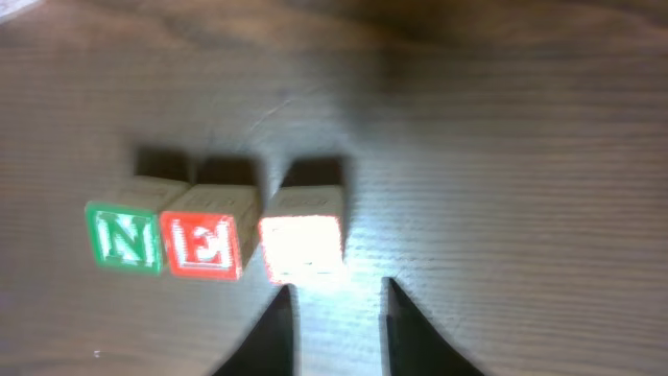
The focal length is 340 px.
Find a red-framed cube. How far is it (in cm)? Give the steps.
Position in the image: (300, 222)
Edge pixels: (261, 236), (341, 235)
Size in the image = √((341 - 261)² + (236 - 235)²) = 80 px
Actual size ≈ 3.1 cm
Depth = focal length × actual size / size in the image = 340 × 3.1 / 80 = 13.2 cm
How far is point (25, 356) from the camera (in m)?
0.216
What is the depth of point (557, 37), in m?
0.122
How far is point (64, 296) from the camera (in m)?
0.194
